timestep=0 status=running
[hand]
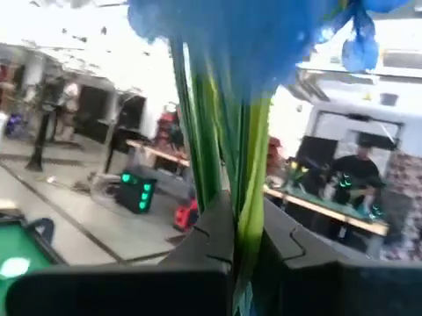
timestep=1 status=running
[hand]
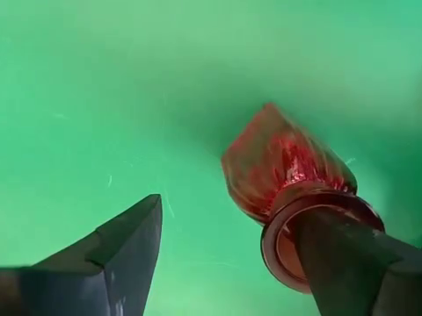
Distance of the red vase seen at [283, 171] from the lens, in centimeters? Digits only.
12
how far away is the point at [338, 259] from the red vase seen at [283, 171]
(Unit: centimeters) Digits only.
5
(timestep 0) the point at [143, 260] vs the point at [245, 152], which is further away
point at [143, 260]
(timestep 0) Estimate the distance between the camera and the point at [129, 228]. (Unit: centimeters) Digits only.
300
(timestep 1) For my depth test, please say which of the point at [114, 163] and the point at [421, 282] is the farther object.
point at [114, 163]
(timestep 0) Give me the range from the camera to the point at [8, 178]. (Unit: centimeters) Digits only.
329
